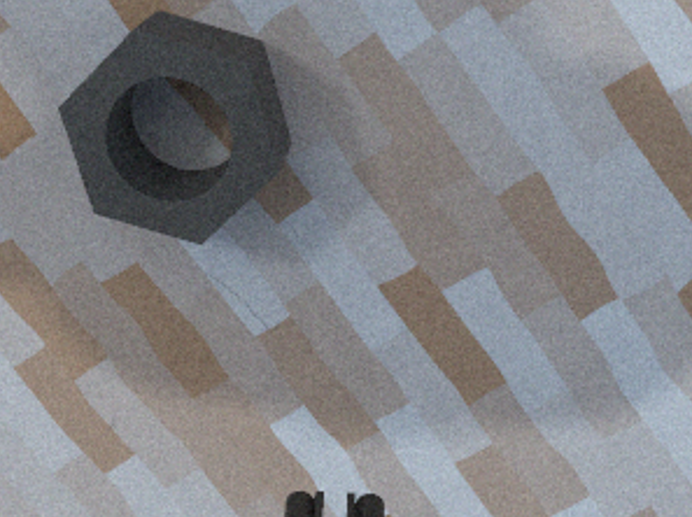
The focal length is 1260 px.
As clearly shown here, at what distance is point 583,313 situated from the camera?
0.23 m

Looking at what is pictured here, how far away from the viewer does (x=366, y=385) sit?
23.5cm

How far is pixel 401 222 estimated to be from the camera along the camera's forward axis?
223mm

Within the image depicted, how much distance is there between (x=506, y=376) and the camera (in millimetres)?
232

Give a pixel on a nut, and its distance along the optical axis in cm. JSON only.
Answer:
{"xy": [150, 180], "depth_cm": 21.3}

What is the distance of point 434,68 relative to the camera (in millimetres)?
212
